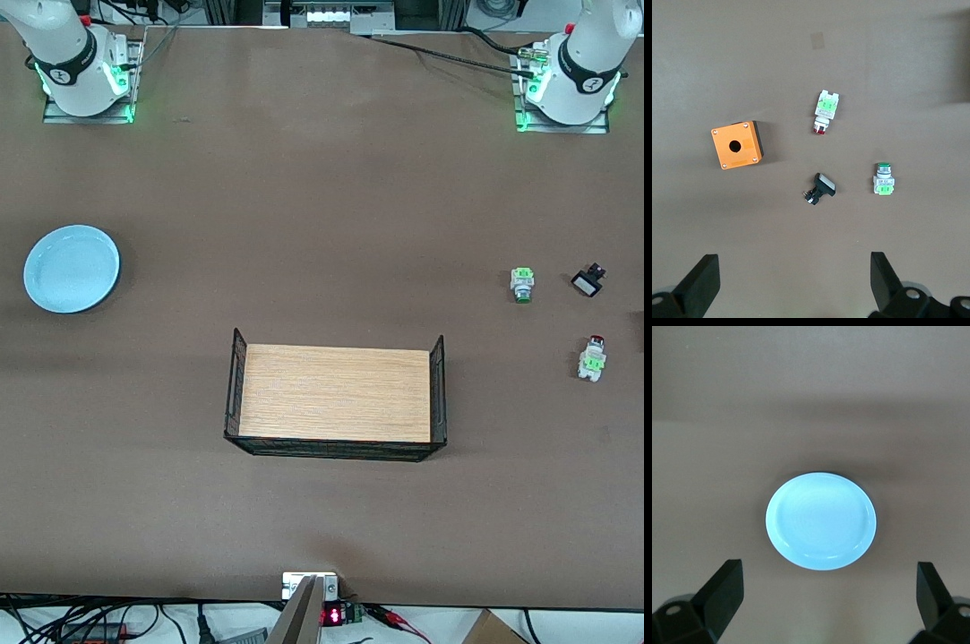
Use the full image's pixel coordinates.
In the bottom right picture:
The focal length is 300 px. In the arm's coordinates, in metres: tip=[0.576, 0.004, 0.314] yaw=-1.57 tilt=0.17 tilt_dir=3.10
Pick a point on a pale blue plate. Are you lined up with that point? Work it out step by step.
Pale blue plate: pixel (821, 520)
Spot straight below the gripper: (844, 440)
Gap right in the picture ≈ -0.044 m
Gap up in the picture ≈ -0.141 m
Picture right, in the arm's axes = (cos(yaw), sin(yaw)) = (cos(-1.57), sin(-1.57)) = (0.001, -1.000)
Picture up, in the arm's axes = (-sin(yaw), cos(yaw)) = (1.000, 0.001)
Move = gap right × picture right + gap up × picture up = -0.044 × (0.001, -1.000) + (-0.141) × (1.000, 0.001) = (-0.141, 0.044) m
New position = tip + move = (0.576, 0.004) + (-0.141, 0.044) = (0.435, 0.048) m
Distance to move = √((-0.141)² + 0.044²) = 0.148 m
Lined up (within 0.02 m)? 0.148 ≥ 0.02, so no
